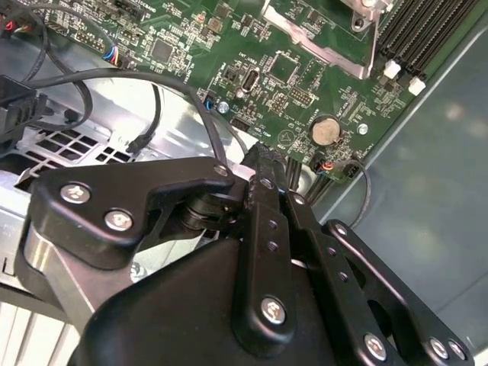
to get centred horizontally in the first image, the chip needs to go right.
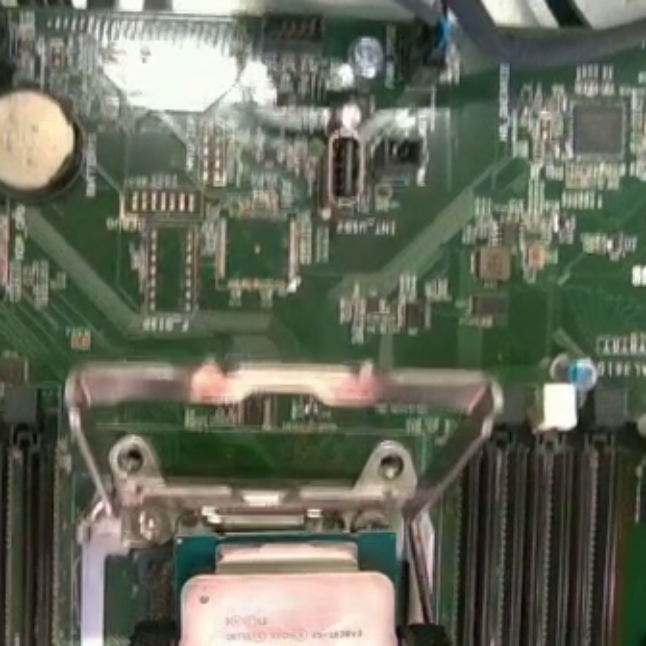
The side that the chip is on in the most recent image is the right.
